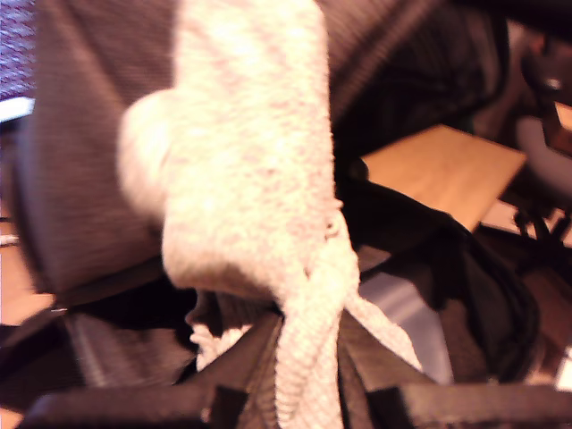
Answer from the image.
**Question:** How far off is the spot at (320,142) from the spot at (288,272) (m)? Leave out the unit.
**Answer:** 0.035

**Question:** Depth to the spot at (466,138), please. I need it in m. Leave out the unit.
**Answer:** 0.745

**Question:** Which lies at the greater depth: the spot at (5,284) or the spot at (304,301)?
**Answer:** spot at (5,284)

